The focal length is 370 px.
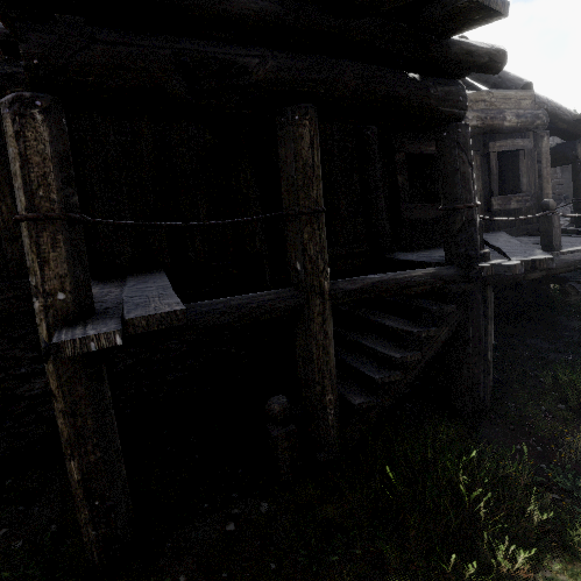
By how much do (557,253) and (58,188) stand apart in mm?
6264

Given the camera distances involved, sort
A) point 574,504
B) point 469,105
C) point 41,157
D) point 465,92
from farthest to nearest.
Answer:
point 469,105 → point 465,92 → point 574,504 → point 41,157

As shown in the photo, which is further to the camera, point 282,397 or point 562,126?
point 562,126

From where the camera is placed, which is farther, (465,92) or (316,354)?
(465,92)

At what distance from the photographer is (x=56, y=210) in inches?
122

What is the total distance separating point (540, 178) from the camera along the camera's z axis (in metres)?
8.44

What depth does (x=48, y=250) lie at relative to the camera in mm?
3076

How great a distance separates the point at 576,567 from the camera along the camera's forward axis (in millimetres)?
2681

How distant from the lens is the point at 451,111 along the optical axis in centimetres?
456

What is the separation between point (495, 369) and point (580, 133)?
7052 mm

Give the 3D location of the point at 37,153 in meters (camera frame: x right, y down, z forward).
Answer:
(-1.91, -1.03, 3.02)

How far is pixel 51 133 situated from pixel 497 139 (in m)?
8.20

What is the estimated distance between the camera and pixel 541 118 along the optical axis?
26.9 feet

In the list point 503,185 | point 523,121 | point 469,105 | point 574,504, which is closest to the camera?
point 574,504

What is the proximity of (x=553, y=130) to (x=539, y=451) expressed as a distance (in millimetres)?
8522

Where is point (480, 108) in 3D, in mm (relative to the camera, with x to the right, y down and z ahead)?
(3890, -3677, 7633)

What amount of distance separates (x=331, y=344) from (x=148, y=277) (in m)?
2.47

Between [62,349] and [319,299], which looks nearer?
[62,349]

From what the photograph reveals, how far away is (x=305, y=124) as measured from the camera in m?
3.81

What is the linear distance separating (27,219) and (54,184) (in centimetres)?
34

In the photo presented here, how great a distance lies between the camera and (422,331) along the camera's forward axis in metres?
4.46

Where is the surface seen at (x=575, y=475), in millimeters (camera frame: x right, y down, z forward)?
(3069, 1997, 3724)

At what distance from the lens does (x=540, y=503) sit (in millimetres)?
3393
